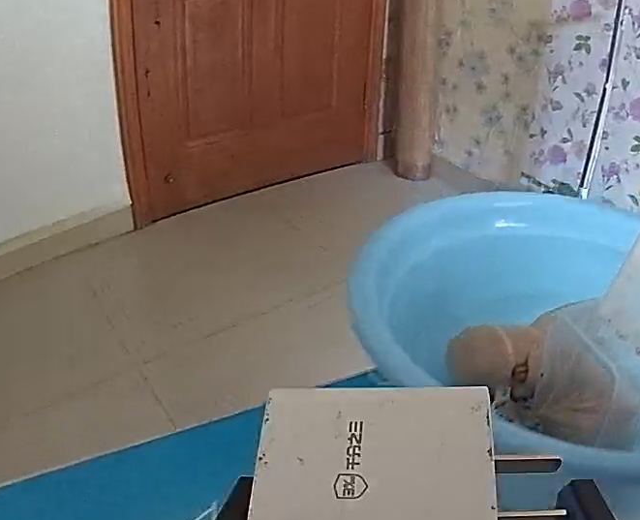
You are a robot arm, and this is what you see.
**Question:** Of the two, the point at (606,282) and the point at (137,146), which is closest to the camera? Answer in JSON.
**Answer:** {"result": "point at (606,282)"}

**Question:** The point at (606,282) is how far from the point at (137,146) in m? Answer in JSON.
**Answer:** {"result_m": 1.45}

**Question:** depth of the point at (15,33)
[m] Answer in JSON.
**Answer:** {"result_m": 1.26}

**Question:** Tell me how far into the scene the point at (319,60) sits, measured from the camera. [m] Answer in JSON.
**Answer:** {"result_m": 1.79}

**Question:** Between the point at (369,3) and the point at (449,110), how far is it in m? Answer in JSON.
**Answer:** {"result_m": 0.44}

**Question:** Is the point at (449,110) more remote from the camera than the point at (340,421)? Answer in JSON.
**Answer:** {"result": true}

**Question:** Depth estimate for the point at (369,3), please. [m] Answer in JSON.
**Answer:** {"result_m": 1.79}

